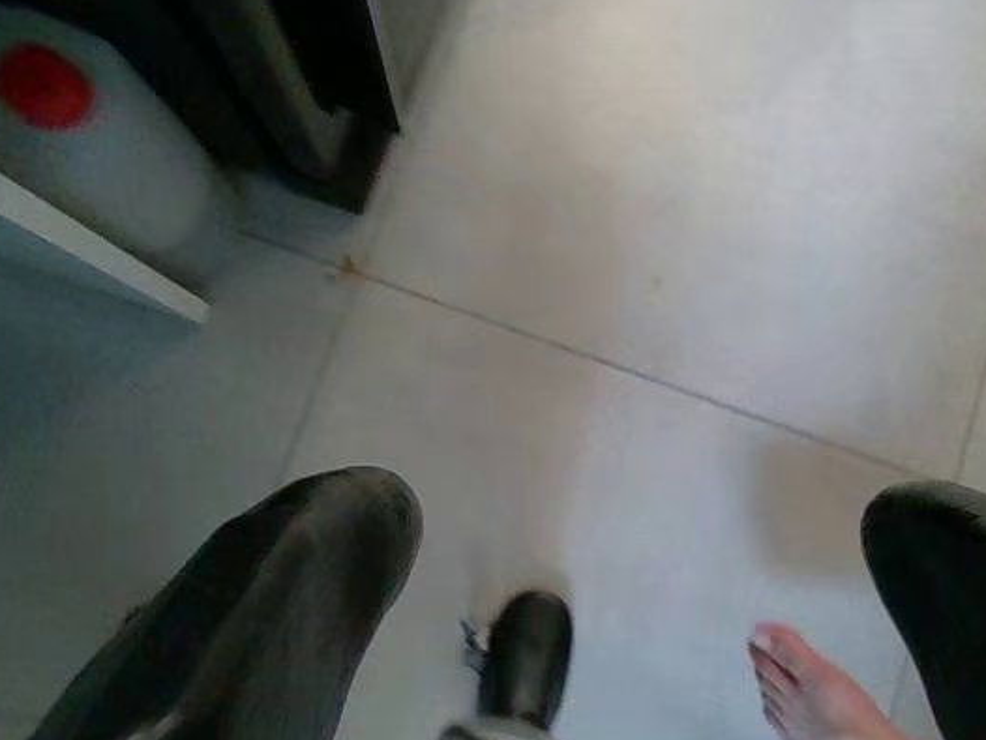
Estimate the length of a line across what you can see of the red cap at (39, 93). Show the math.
Actual span ≈ 4.3 cm
Endpoints: (19, 117), (68, 61)
Span in pixels = √((68 − 19)² + (117 − 61)²) = 74 px
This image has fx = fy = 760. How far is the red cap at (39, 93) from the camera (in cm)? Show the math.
Distance from the camera = focal length × actual span / span in pixels = 760 × 4.3 / 74 = 44.2 cm
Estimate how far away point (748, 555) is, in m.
0.684
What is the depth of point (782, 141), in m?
0.725
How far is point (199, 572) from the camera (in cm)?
6.7
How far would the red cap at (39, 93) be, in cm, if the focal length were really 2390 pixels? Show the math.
Distance from the camera = focal length × actual span / span in pixels = 2390 × 4.3 / 74 = 138.9 cm
